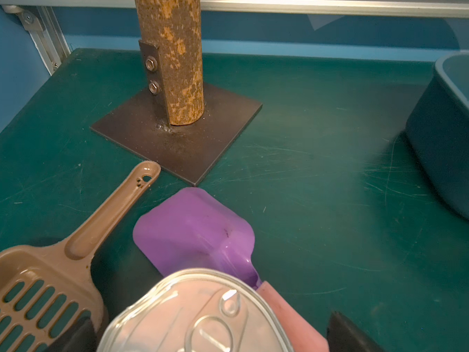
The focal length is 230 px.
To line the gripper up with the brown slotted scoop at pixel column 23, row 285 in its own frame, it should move 4.8 inches left and 1.4 inches down.
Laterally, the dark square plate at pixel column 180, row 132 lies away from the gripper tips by 1.2 inches left.
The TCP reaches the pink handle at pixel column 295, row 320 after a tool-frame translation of 1.7 inches right, 1.0 inches down and 0.6 inches forward.
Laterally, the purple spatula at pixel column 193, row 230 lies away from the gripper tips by 0.4 inches left.
